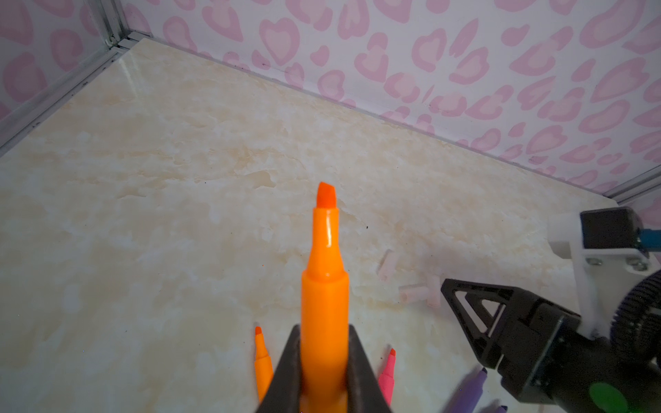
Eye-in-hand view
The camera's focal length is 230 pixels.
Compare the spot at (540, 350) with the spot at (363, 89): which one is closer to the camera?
The spot at (540, 350).
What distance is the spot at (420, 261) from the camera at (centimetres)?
Around 32.7cm.
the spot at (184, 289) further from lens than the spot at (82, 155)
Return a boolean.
False
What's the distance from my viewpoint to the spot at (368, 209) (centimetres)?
Around 34.9cm.
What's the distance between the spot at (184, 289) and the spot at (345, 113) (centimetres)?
Around 38.5cm.
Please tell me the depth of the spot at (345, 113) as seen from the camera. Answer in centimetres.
Around 45.9cm.
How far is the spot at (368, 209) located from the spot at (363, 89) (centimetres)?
Around 26.5cm.
